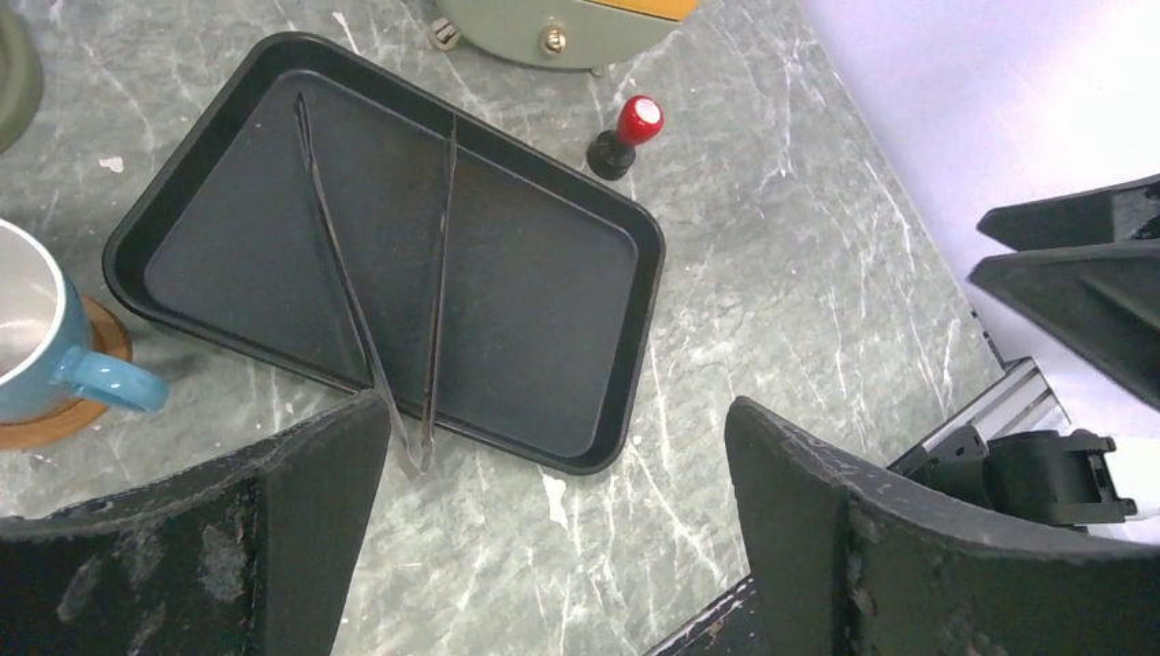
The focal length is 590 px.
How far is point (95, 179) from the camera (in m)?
0.359
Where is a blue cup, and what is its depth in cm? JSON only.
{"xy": [54, 369], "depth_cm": 24.4}
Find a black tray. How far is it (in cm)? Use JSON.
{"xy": [219, 267], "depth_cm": 37.3}
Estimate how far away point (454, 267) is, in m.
0.443
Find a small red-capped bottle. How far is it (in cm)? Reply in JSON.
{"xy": [614, 144], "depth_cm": 50.6}
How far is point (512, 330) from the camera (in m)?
0.446
